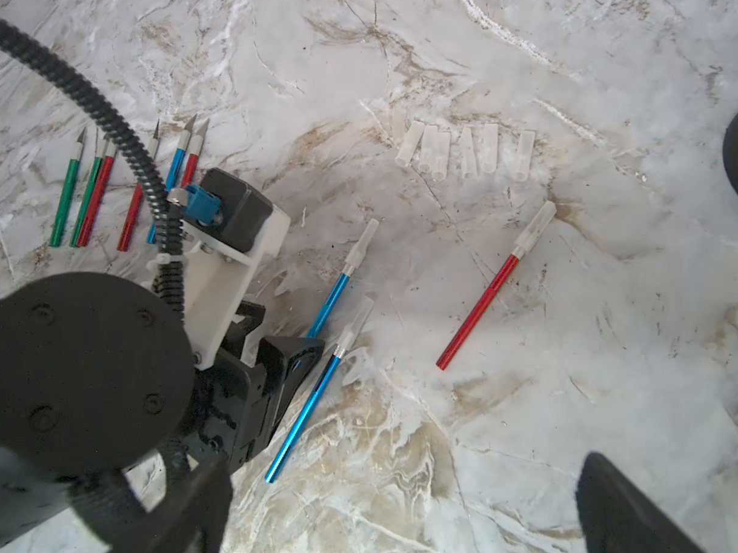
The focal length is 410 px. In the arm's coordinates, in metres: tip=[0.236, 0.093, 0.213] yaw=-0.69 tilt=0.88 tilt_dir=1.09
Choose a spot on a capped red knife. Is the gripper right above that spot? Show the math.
Capped red knife: at (487, 300)
Spot straight below the gripper: (477, 444)
Offset right in the picture ≈ 0.013 m
Offset up in the picture ≈ 0.090 m
Picture right, in the arm's axes = (cos(yaw), sin(yaw)) = (cos(-0.69), sin(-0.69)) = (0.771, -0.637)
Picture up, in the arm's axes = (-sin(yaw), cos(yaw)) = (0.637, 0.771)
Move = offset right × picture right + offset up × picture up = 0.013 × (0.771, -0.637) + 0.090 × (0.637, 0.771) = (0.067, 0.061) m
Target = tip + move = (0.236, 0.093) + (0.067, 0.061) = (0.303, 0.154) m
Distance to move = √(0.067² + 0.061²) = 0.091 m
Lined up (within 0.02 m)? 0.091 ≥ 0.02, so no
